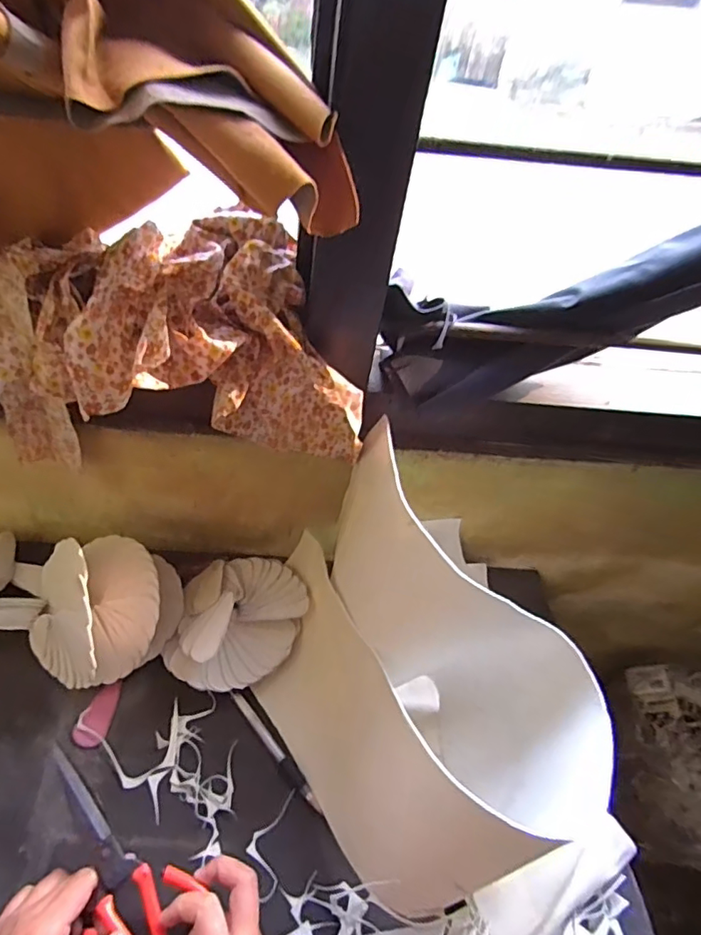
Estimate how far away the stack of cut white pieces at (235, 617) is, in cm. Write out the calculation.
Edges: (168, 641), (295, 641)
Actual span ≈ 13.0 cm
Span in pixels = 295 - 168 = 127 px
Focal length ≈ 530 px
Depth = focal length * actual span / span in pixels = 530 * 13.0 / 127 = 54.3 cm
